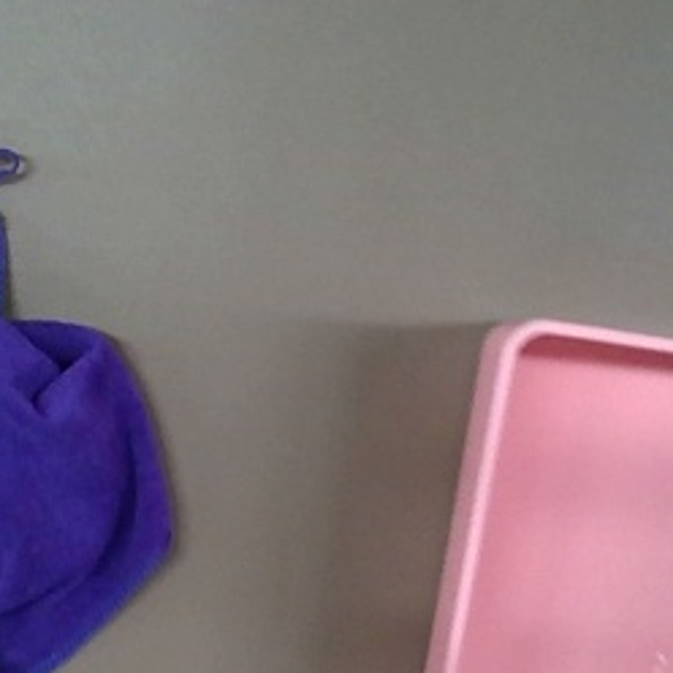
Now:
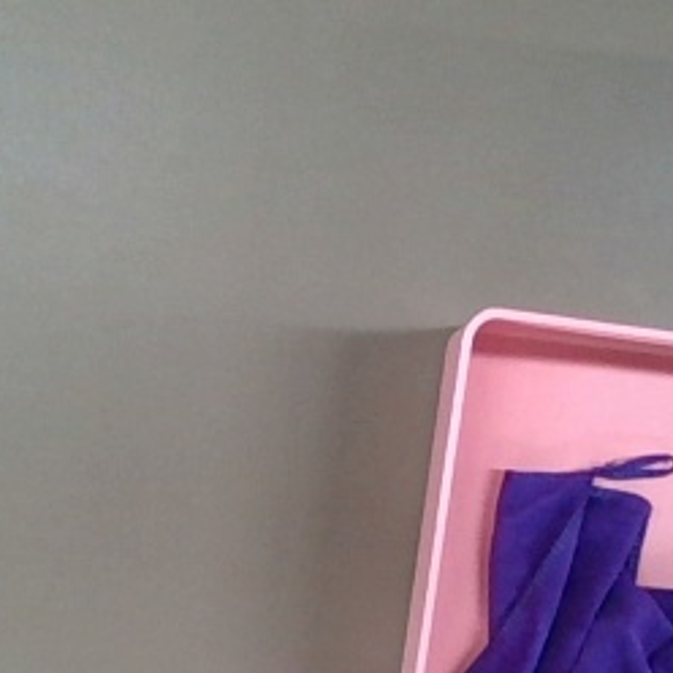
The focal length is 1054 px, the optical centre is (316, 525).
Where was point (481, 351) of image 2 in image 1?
[527, 360]
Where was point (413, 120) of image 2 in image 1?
[453, 71]
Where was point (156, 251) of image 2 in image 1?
[140, 225]
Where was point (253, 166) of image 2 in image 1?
[258, 125]
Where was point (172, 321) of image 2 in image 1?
[159, 309]
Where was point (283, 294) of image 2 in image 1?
[291, 279]
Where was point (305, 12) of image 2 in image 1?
out of view
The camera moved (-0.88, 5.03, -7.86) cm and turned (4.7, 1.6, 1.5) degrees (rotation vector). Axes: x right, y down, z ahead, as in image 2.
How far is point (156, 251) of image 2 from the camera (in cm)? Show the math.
Same point in image 1: (140, 225)
Lens distortion: small
Without the rotation = (140, 225) rotated by (-4.7, -1.6, -1.5) degrees = (107, 320)
Shift in y = 320 - 251 = 69 px
Pixels from centre = 320 - 525 = -205 px
Depth = (focal length * move down - pixels from centre * move ahead) / shift = (1054 * 5.03 - (-205) * (-7.86)) / 69 = (5301.62 - 1611.3) / 69 = 3690.32 / 69 = 53.5 cm
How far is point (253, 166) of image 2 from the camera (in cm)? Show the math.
Same point in image 1: (258, 125)
Lens distortion: small
Without the rotation = (258, 125) rotated by (-4.7, -1.6, -1.5) degrees = (221, 222)
Shift in y = 222 - 166 = 56 px
Pixels from centre = 222 - 525 = -303 px
Depth = (focal length * move down - pixels from centre * move ahead) / shift = (1054 * 5.03 - (-303) * (-7.86)) / 56 = (5301.62 - 2381.58) / 56 = 2920.04 / 56 = 52.1 cm
